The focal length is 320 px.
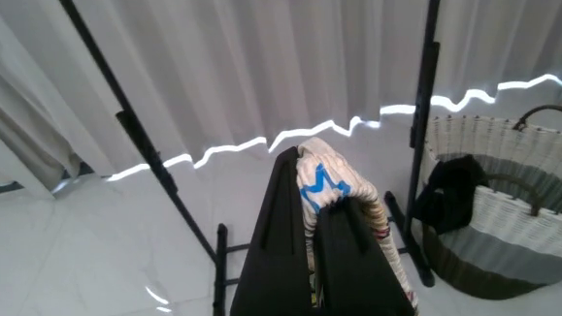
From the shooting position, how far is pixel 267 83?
149.0cm

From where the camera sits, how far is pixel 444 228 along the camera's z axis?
80.2 centimetres

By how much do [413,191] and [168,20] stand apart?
111.0 centimetres

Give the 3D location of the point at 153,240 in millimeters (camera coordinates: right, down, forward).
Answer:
(-545, 357, 1329)

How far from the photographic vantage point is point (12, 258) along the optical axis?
4.529 feet

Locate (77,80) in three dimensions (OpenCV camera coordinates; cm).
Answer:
(-89.1, -33.8, 135.8)

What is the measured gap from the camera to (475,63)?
155.0 centimetres

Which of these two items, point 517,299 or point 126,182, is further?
point 126,182

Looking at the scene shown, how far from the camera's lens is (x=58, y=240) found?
1413 mm

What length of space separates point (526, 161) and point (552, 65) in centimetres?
109.8

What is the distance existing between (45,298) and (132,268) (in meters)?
0.355

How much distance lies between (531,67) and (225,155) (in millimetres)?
1621

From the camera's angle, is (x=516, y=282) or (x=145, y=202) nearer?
(x=516, y=282)

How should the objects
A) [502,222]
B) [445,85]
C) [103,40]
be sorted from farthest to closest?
1. [445,85]
2. [103,40]
3. [502,222]

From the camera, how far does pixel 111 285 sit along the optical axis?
1202 millimetres

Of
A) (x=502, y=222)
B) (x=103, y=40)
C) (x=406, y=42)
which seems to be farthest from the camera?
(x=406, y=42)

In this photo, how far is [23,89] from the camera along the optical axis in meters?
1.356

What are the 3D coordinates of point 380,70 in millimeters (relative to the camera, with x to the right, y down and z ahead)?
(463, -409, 1487)

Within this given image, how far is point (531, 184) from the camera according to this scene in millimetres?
946

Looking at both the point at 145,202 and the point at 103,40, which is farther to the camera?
the point at 145,202

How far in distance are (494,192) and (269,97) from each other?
105.5 cm

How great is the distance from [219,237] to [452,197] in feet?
2.803

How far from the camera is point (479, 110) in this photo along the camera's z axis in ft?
5.292
